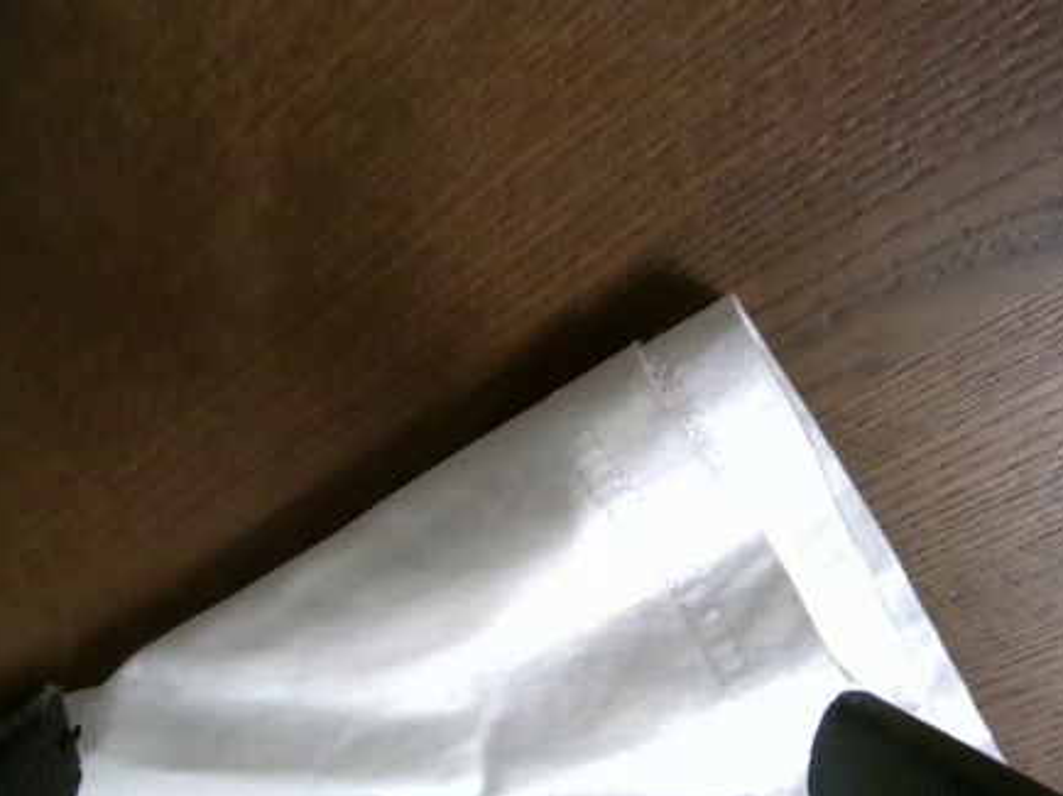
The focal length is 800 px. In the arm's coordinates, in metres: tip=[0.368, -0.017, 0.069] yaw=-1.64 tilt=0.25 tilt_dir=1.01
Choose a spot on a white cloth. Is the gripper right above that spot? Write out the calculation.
White cloth: at (508, 696)
Spot straight below the gripper: (513, 532)
Gap right in the picture ≈ 0.000 m
Gap up in the picture ≈ -0.040 m
Picture right, in the arm's axes = (cos(yaw), sin(yaw)) = (cos(-1.64), sin(-1.64)) = (-0.069, -0.998)
Picture up, in the arm's axes = (-sin(yaw), cos(yaw)) = (0.998, -0.069)
Move = gap right × picture right + gap up × picture up = 0.000 × (-0.069, -0.998) + (-0.040) × (0.998, -0.069) = (-0.040, 0.003) m
New position = tip + move = (0.368, -0.017) + (-0.040, 0.003) = (0.328, -0.014) m
Distance to move = √((-0.040)² + 0.003²) = 0.040 m
Lined up (within 0.02 m)? 0.040 ≥ 0.02, so no
